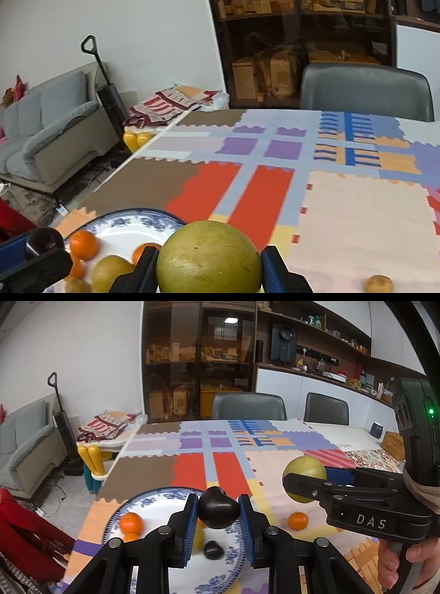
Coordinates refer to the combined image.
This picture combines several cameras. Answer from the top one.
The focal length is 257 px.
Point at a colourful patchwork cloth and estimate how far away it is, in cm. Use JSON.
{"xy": [364, 205], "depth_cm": 29.0}
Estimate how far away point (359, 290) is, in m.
0.20
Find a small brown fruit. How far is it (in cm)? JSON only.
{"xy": [378, 288], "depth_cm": 17.7}
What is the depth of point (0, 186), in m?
1.10
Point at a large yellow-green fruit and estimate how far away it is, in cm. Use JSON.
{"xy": [209, 273], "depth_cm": 9.4}
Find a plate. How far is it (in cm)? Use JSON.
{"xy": [119, 226], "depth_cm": 33.5}
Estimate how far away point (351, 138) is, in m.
0.43
